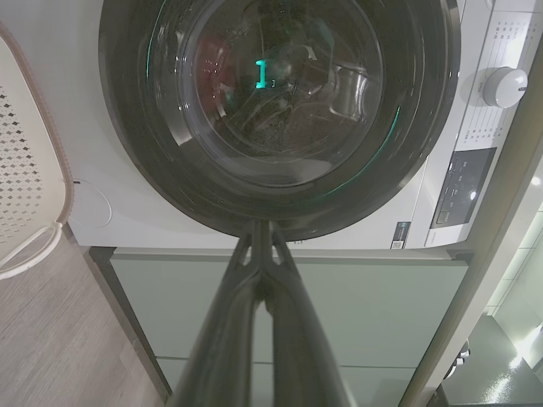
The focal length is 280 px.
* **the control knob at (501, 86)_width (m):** 0.056
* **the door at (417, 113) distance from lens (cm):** 38.9
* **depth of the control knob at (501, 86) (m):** 0.379
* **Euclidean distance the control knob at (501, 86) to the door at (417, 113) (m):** 0.124
